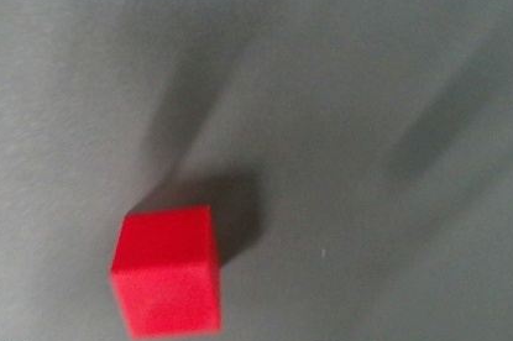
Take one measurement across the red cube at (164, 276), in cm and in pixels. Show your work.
Real size ≈ 4.7 cm
Edge pixels: (159, 212), (170, 335)
Apparent size = √((170 − 159)² + (335 − 212)²) = 123 px
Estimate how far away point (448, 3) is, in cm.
14.8
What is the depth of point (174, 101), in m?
0.169
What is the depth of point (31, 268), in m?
0.215
